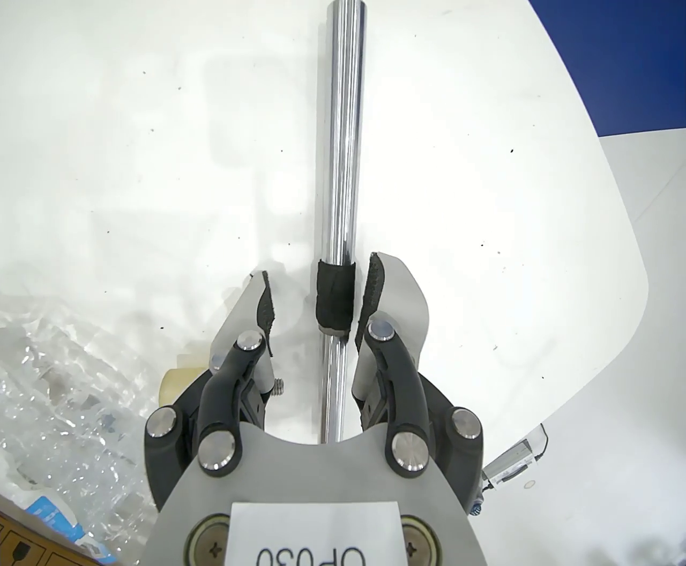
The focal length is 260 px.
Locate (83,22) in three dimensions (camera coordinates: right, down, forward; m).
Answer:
(-0.099, -0.104, 0.092)

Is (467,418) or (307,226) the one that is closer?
(467,418)

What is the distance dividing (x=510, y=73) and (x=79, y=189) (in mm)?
210

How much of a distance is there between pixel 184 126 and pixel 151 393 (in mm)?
142

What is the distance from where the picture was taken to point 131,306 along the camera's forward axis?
0.420ft

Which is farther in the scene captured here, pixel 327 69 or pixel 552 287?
pixel 552 287

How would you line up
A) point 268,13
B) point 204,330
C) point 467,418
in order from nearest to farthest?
point 467,418
point 268,13
point 204,330

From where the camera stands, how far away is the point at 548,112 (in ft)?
0.402

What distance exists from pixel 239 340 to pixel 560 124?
0.627ft

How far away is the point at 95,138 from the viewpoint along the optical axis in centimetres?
10.6

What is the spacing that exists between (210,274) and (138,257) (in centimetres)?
3.3

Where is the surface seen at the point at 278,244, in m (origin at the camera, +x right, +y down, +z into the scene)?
(-0.024, -0.015, 0.128)

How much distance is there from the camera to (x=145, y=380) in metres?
0.142

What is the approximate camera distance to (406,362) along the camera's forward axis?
0.074m

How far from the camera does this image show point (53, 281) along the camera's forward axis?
12.0 centimetres

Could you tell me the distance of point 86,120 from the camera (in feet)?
0.339

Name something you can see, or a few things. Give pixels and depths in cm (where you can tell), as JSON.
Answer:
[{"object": "crumpled clear bottle", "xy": [54, 386]}, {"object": "chrome rod", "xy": [343, 134], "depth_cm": 11.4}]

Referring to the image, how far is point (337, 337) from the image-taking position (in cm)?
13.0
